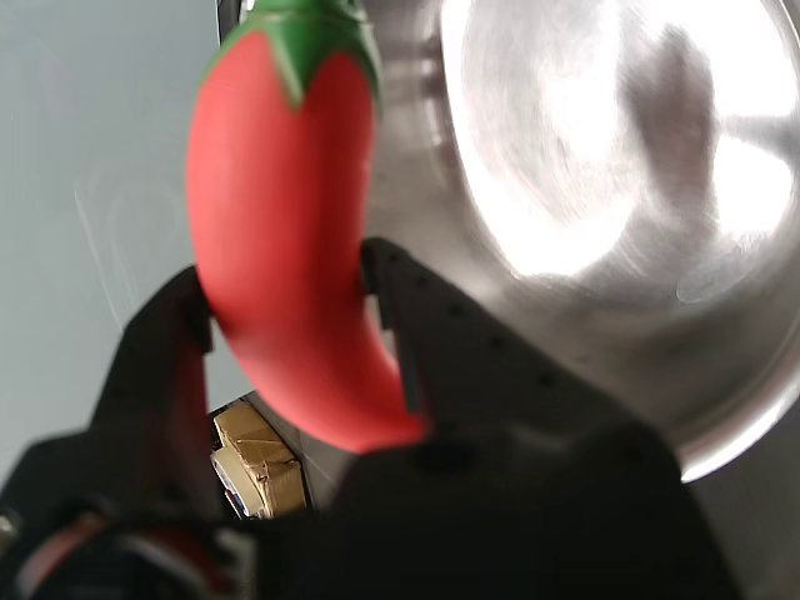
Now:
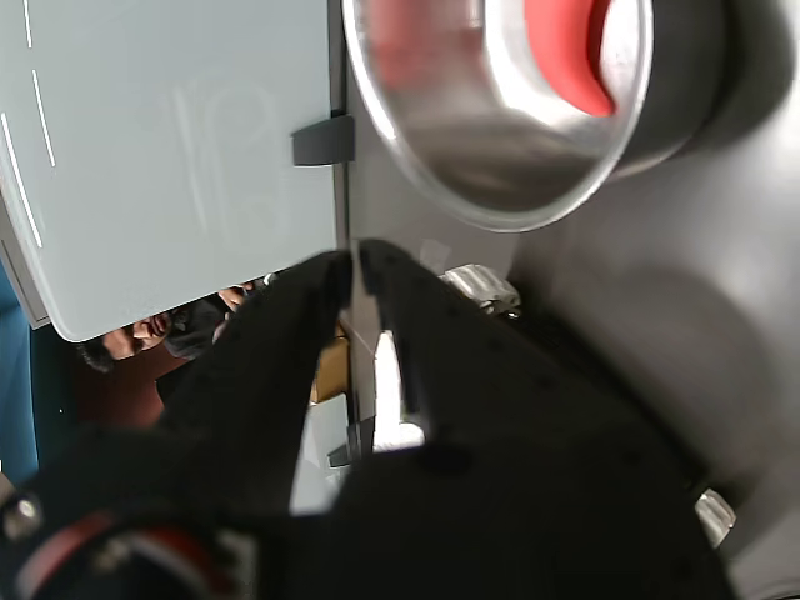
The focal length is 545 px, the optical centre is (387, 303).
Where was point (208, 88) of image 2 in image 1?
[98, 218]
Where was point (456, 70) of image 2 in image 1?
[422, 197]
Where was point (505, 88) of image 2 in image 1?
[489, 215]
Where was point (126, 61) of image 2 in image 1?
out of view
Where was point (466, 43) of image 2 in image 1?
[432, 154]
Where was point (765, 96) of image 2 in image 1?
out of view
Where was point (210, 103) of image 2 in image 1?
[104, 236]
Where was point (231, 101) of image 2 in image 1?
[129, 231]
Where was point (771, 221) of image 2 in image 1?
out of view
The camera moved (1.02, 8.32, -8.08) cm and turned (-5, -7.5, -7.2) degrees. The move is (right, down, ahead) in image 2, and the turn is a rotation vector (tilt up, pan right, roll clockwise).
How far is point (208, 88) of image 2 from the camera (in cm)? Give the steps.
In image 1: (98, 218)
Lens distortion: too large to triangulate
Depth ≈ 45.1 cm
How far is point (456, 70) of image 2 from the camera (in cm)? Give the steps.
In image 1: (422, 197)
Lens distortion: too large to triangulate
Depth ≈ 31.5 cm
